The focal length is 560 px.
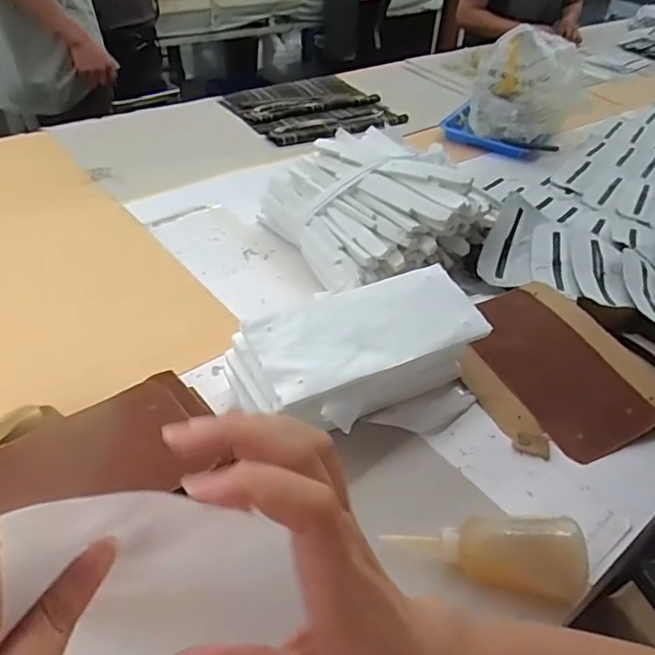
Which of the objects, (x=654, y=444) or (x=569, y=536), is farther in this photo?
(x=654, y=444)

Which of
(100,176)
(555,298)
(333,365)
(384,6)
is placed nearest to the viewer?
(333,365)

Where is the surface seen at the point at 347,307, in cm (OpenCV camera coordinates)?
(2.2, -2.2, 61.5)

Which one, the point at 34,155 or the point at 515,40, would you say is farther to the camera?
the point at 515,40

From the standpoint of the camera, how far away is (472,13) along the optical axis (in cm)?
186.1

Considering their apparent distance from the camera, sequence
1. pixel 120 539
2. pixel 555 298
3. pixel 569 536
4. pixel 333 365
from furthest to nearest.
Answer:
pixel 555 298, pixel 333 365, pixel 569 536, pixel 120 539

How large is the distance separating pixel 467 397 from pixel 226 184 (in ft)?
1.81

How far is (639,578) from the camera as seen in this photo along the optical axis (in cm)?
52.7

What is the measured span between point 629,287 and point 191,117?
963 mm

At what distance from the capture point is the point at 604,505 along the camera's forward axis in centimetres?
56.7

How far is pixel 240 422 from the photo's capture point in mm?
215

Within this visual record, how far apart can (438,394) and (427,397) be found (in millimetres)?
15

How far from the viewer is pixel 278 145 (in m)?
1.17

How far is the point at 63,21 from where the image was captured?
4.251 ft

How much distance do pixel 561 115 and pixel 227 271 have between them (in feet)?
2.73

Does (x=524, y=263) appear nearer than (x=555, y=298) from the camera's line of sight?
No

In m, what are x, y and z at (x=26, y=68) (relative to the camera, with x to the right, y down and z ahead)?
(-0.724, -0.624, 1.347)

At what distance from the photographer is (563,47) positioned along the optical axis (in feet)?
3.73

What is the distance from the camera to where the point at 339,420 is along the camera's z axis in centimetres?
54.9

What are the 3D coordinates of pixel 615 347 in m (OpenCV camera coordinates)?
(0.358, 0.025, 0.696)

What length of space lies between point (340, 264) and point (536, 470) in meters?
0.35

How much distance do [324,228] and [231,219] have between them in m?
0.20

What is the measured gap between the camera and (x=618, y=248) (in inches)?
33.72
